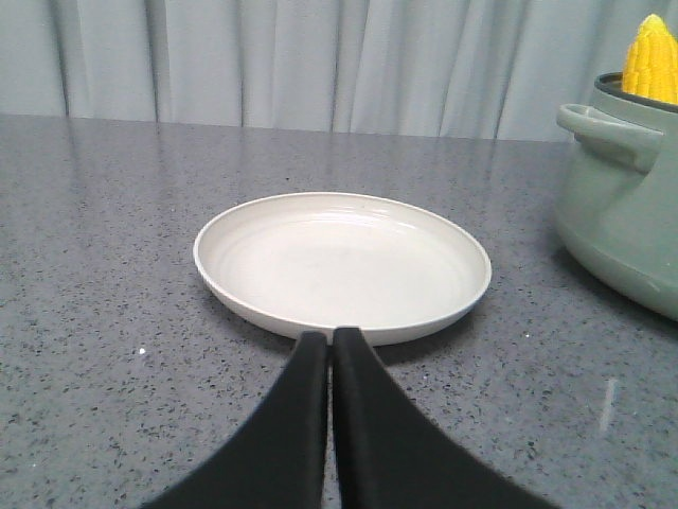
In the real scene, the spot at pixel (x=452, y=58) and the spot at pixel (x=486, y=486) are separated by seventy-four centimetres, point to point.
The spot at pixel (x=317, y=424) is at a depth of eight centimetres.
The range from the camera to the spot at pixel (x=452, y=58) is seventy-three centimetres.
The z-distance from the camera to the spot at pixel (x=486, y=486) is six centimetres.
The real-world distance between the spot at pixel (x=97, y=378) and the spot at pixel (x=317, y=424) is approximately twenty-three centimetres.
